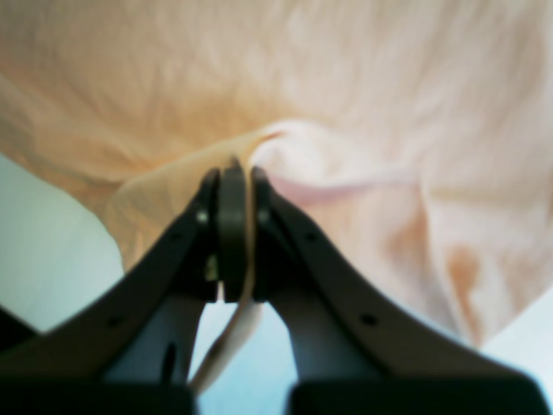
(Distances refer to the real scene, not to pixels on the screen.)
From the point at 10,67 to the point at 464,52 it is 11.8 in.
The camera sees the point at 231,123 at a depth of 7.7 in.
The point at 25,259 has a depth from the camera of 8.5 in.
From where the picture was taken, the point at 226,74 is about 7.7 in away.
The estimated depth of the point at 228,90 from the camera is 7.7 in.
